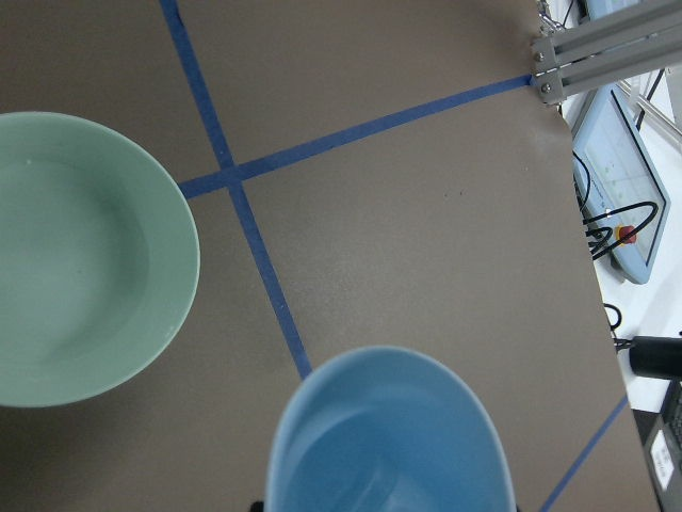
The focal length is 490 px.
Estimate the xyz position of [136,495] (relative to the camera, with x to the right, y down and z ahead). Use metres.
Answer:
(-0.106, 0.125, 0.255)

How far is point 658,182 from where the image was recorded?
89.8 cm

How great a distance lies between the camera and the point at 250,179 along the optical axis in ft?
1.009

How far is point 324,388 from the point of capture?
0.581ft

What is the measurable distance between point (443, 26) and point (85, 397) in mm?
396

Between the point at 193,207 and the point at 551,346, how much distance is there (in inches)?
15.49

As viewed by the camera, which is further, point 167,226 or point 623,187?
point 623,187

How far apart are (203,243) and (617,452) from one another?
554 millimetres

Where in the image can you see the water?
(389,464)

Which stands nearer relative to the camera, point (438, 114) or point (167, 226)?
point (167, 226)

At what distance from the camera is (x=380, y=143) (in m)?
0.377

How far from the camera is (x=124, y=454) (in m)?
0.252

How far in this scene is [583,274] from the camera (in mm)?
554

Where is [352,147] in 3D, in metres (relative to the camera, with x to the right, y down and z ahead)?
(0.008, -0.078, 0.359)

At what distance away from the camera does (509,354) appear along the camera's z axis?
0.461 m

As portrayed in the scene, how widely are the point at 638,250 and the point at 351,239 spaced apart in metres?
0.681

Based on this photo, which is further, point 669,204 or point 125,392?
point 669,204

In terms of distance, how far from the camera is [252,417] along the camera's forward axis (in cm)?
29.7
